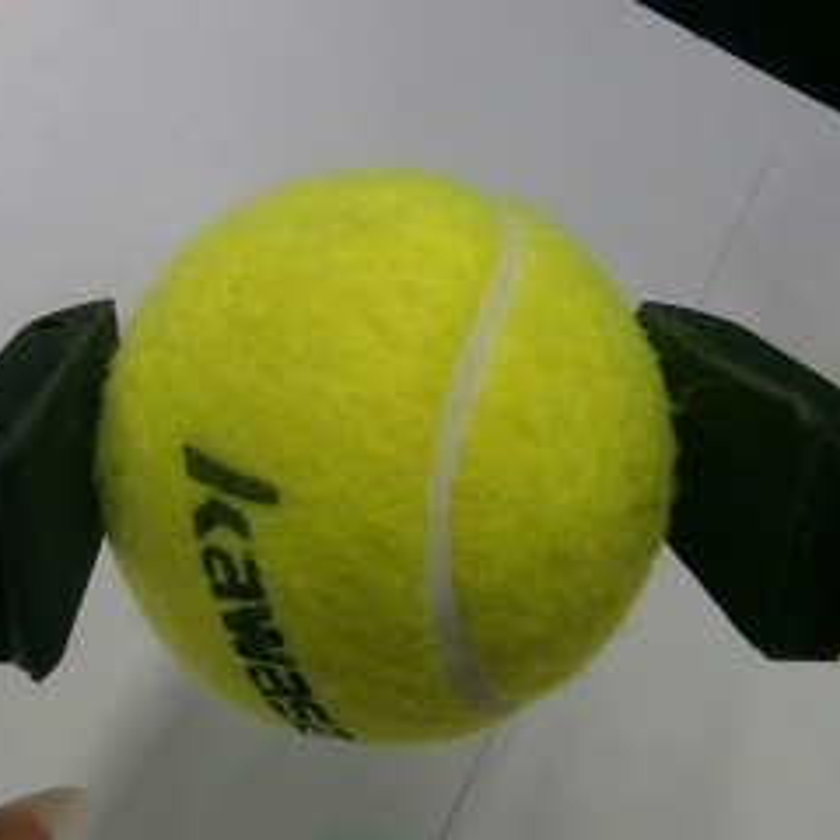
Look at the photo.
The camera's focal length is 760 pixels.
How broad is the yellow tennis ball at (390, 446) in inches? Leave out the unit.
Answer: 2.5
